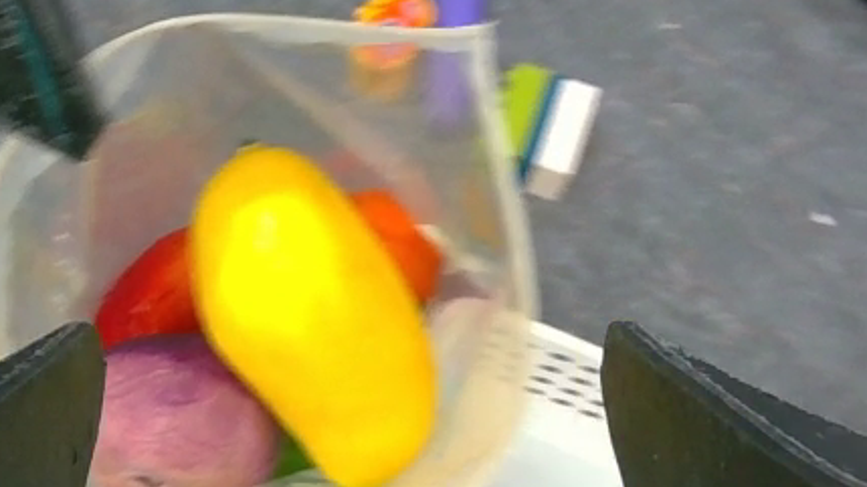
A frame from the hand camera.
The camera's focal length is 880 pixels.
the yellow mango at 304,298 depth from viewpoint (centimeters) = 26.0
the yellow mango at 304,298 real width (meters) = 0.061
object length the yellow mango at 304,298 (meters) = 0.108
